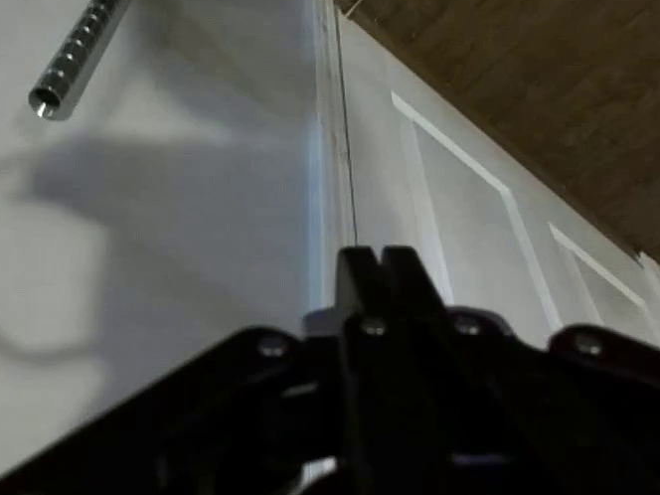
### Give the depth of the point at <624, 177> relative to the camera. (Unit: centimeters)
I'd estimate 173.5 cm.

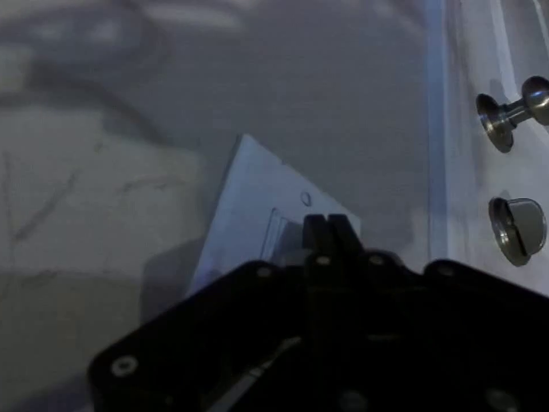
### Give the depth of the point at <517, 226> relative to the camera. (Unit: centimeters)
I'd estimate 38.0 cm.

